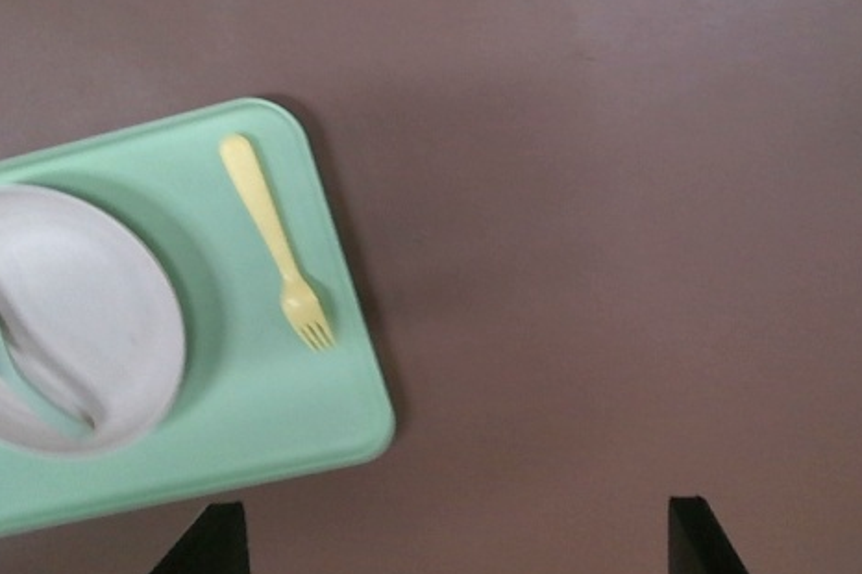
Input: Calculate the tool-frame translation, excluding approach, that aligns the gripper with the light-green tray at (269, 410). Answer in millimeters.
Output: left 158 mm, down 99 mm
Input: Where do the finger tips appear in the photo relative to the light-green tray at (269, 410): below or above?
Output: below
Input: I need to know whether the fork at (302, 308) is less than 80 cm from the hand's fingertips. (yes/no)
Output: yes
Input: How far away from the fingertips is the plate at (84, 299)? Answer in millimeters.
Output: 438 mm
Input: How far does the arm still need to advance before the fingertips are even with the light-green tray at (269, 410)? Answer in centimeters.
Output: 34.7 cm
